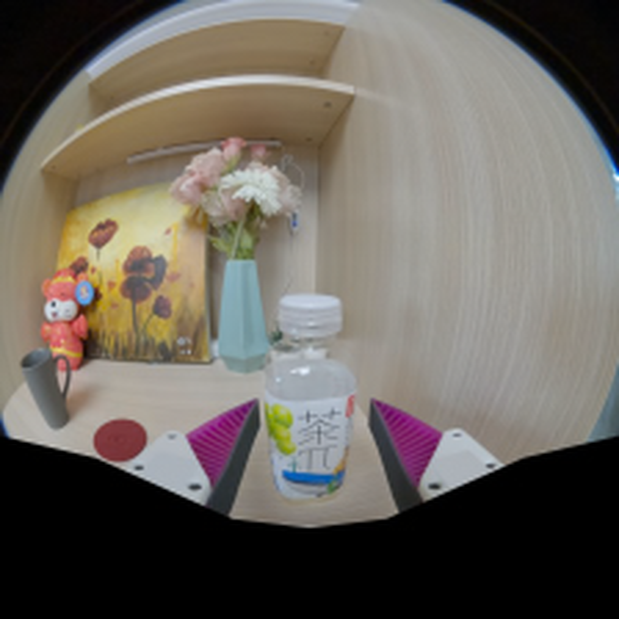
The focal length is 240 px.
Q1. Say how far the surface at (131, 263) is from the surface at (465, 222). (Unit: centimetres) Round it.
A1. Measured in 3D, the distance from the surface at (131, 263) to the surface at (465, 222) is 56 centimetres.

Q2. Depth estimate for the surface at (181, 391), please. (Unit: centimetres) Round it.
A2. The distance from the camera to the surface at (181, 391) is 34 centimetres.

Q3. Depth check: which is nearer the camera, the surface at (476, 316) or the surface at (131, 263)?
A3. In the comparison between the surface at (476, 316) and the surface at (131, 263), the closer to the camera is the surface at (476, 316).

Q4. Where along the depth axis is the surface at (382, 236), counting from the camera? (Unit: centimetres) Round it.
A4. The estimated depth of the surface at (382, 236) from the camera is 26 centimetres.

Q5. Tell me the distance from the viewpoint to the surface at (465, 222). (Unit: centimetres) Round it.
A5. Seen from the camera, the surface at (465, 222) lies at a depth of 14 centimetres.

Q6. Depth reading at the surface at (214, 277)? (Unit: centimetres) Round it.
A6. The distance from the camera to the surface at (214, 277) is 50 centimetres.

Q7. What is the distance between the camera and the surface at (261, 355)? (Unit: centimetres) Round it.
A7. The surface at (261, 355) sits 42 centimetres from the camera.

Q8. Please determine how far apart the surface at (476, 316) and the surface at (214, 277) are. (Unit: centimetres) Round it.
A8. The straight-line distance between the surface at (476, 316) and the surface at (214, 277) is 50 centimetres.

